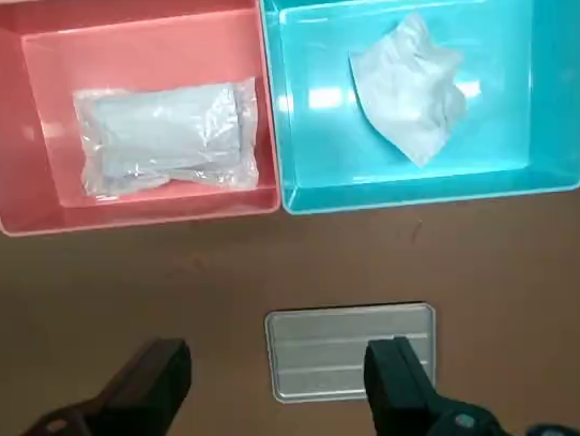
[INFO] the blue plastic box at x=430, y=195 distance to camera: 0.45 meters
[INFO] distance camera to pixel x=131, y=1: 0.44 meters
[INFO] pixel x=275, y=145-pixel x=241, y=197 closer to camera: pixel x=275, y=145
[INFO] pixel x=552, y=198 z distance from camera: 0.52 meters
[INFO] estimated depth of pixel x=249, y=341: 0.60 meters
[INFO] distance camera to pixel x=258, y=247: 0.56 meters
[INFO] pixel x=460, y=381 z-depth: 0.59 meters
